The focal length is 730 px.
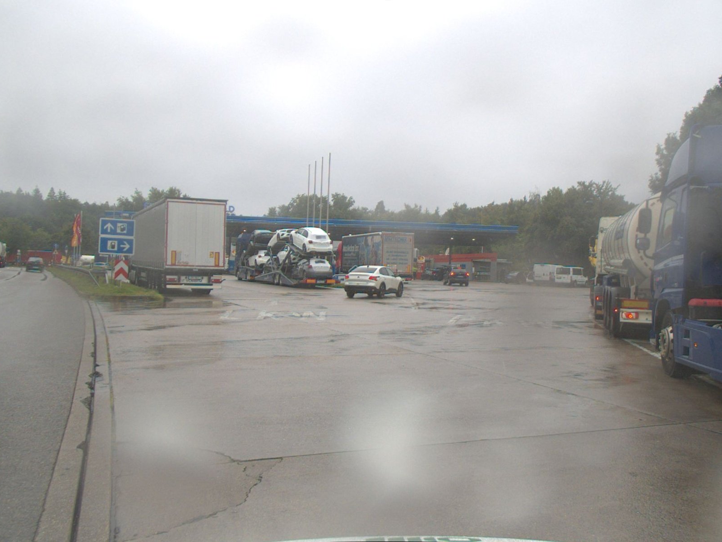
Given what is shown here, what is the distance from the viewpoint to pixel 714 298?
384 inches

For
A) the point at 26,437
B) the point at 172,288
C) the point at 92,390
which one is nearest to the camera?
the point at 26,437

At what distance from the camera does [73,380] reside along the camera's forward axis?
9231 mm

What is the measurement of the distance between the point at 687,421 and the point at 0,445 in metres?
6.48

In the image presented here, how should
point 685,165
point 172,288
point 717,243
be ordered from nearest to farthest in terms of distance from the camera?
point 717,243, point 685,165, point 172,288

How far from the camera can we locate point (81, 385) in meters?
8.82

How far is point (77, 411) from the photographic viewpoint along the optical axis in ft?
24.4

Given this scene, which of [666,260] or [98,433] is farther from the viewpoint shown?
[666,260]

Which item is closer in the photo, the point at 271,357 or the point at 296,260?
the point at 271,357

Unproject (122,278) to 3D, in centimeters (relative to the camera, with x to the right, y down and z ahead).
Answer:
(-965, 29, 2976)

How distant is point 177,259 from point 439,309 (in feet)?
39.1

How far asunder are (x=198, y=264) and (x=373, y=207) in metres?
25.2

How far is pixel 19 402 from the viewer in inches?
303

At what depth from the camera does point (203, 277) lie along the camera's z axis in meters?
31.6

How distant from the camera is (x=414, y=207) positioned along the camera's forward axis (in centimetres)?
5521

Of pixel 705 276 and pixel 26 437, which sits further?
pixel 705 276

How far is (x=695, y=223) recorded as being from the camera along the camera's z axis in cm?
1007

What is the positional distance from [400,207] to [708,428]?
48199 mm

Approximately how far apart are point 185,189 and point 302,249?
1584cm

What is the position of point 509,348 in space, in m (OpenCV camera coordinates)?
(2.90, 1.42, 14.09)

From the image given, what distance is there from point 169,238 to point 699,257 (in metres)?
24.3

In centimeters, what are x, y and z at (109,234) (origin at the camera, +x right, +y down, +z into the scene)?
(-1128, -158, 3306)

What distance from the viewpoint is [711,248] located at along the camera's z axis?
10114 millimetres
